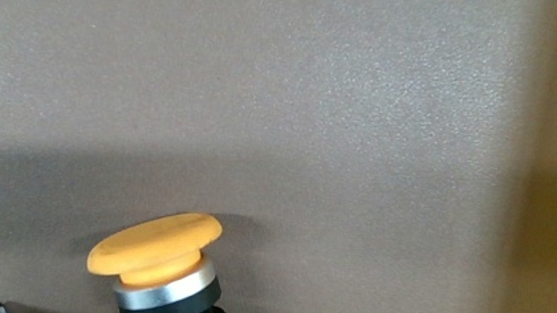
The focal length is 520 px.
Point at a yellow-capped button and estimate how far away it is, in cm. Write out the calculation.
Position in the image: (153, 253)
Opposite edges: (92, 272), (220, 233)
Size in pixels = sqrt((220 - 92)**2 + (272 - 233)**2) = 134 px
Real size ~ 3.7 cm
Depth = focal length * real size / size in pixels = 520 * 3.7 / 134 = 14.4 cm
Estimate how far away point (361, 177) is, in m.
0.16
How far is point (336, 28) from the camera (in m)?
0.16
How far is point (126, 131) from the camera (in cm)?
16.1
